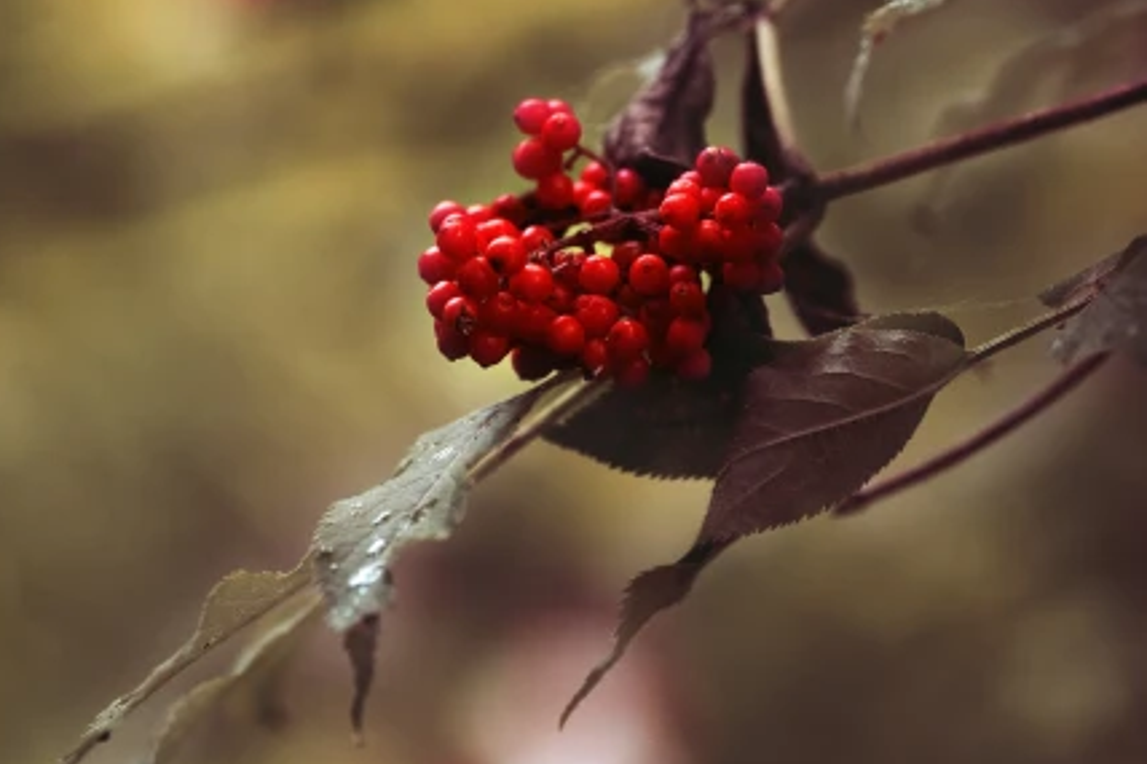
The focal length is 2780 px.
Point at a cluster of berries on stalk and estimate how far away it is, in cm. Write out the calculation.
Pixel: (598, 258)
Edge pixels: (427, 282), (781, 231)
Size in pixels = sqrt((781 - 427)^2 + (282 - 231)^2) = 358 px
Actual size ≈ 5.5 cm
Depth = focal length * actual size / size in pixels = 2780 * 5.5 / 358 = 42.7 cm
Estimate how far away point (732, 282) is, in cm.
42.9
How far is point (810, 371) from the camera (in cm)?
41.3
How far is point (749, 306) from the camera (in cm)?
43.2
